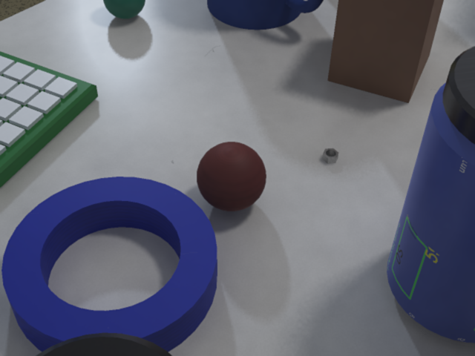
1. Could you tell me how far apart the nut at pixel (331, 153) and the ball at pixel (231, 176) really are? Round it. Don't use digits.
ten centimetres
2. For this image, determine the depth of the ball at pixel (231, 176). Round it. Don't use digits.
thirty-nine centimetres
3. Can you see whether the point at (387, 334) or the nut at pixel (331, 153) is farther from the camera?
the nut at pixel (331, 153)
